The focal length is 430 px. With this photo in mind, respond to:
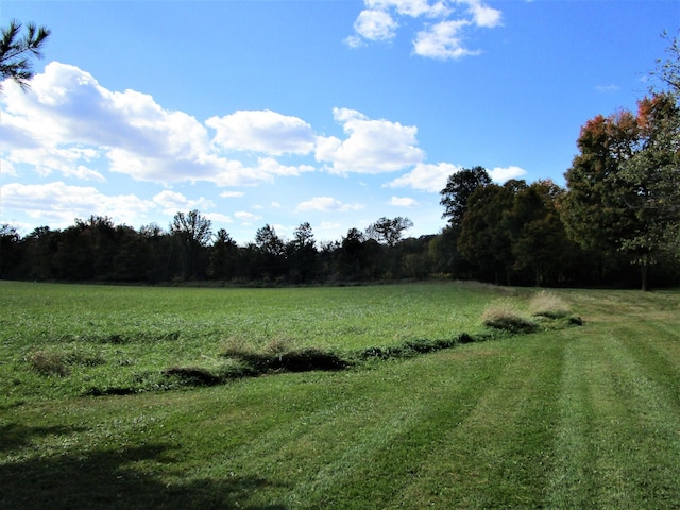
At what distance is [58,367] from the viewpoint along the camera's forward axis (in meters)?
9.85

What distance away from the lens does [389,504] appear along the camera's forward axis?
4.18 metres

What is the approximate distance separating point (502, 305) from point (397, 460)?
15137 millimetres

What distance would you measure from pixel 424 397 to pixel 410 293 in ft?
112

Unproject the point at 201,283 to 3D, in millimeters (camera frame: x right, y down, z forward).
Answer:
(-24678, 5011, 76812)

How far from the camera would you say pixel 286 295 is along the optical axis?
4384cm

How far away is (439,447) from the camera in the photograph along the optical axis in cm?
547

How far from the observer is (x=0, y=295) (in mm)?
36031

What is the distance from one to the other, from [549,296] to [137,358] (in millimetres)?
20117

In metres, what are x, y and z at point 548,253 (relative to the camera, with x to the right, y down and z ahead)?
(22.21, -0.17, 45.91)

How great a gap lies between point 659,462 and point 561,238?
45.5 m

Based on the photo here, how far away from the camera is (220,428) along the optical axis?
6199mm

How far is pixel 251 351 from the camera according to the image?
36.4ft

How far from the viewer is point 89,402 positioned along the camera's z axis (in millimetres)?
7926

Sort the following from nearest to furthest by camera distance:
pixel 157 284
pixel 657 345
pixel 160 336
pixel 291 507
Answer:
pixel 291 507 → pixel 657 345 → pixel 160 336 → pixel 157 284

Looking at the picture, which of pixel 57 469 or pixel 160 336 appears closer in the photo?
pixel 57 469

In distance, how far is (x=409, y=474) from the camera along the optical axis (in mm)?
4762

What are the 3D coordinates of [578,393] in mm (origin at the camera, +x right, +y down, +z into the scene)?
(4400, 2558, 7961)

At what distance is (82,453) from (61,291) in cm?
4786

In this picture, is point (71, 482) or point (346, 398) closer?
point (71, 482)

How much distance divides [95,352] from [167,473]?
9093 millimetres

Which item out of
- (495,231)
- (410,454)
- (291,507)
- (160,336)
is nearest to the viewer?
(291,507)

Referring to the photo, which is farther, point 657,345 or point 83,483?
point 657,345
